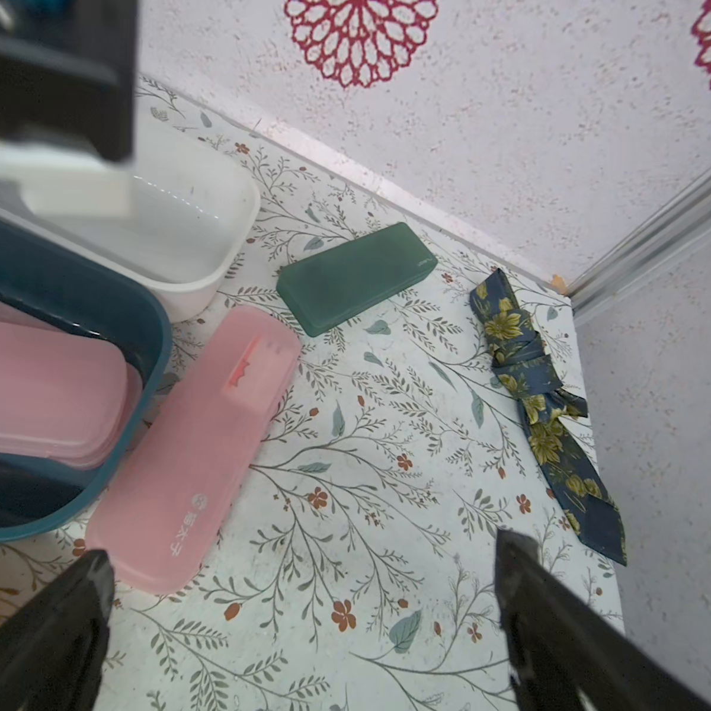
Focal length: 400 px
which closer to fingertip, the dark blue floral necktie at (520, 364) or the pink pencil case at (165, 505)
the pink pencil case
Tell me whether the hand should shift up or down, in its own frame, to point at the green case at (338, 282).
down
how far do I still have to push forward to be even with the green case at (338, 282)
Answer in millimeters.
approximately 335 mm
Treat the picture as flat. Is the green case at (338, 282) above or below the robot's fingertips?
above
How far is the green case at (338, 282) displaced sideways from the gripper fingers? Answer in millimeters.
right by 32 mm
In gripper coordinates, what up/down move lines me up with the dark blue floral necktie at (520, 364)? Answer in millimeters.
down by 113 mm
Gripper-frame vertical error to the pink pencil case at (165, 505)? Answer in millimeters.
down by 117 mm
